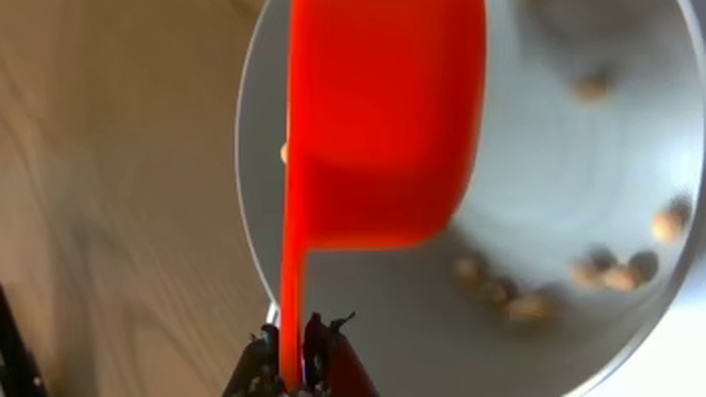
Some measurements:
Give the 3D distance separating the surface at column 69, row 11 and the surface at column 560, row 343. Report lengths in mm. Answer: It's about 455 millimeters.
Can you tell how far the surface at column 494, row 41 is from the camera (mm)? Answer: Its depth is about 171 millimeters.
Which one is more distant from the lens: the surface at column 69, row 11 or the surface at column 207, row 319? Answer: It's the surface at column 69, row 11.
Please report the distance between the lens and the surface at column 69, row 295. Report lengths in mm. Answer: The depth is 486 millimeters.
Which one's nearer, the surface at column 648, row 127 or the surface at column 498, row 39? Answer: The surface at column 648, row 127 is closer to the camera.
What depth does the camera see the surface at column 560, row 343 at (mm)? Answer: The surface at column 560, row 343 sits about 151 millimeters away.
